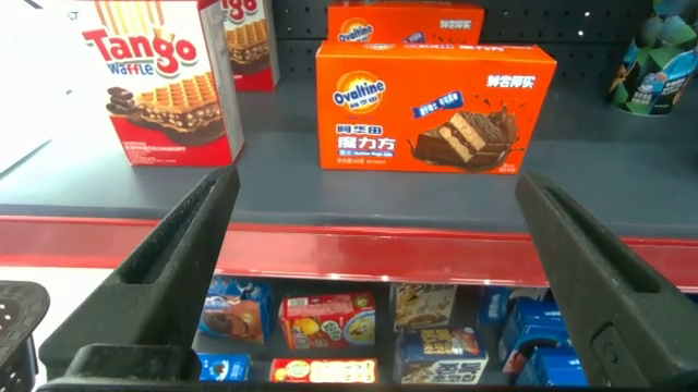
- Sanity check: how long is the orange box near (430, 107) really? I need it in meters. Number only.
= 0.166
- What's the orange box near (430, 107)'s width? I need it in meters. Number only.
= 0.099
